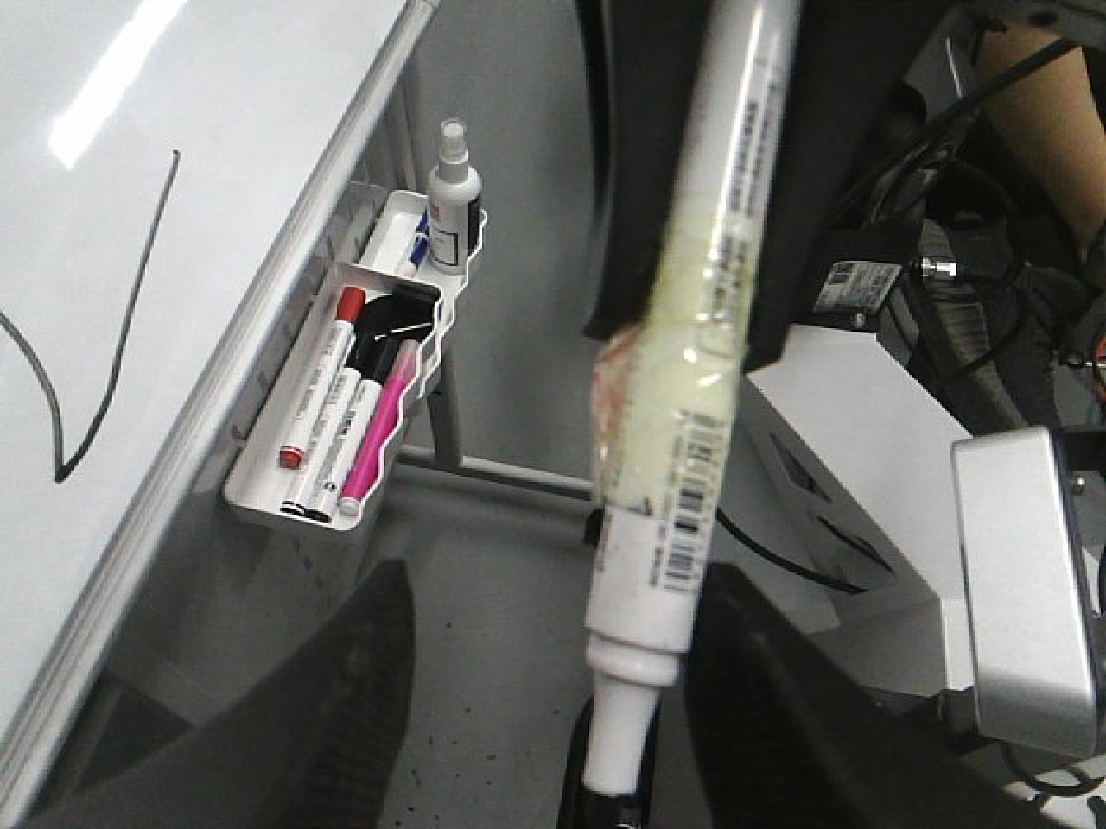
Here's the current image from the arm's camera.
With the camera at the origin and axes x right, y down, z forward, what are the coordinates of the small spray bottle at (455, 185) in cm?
(-7.3, -14.5, 63.3)
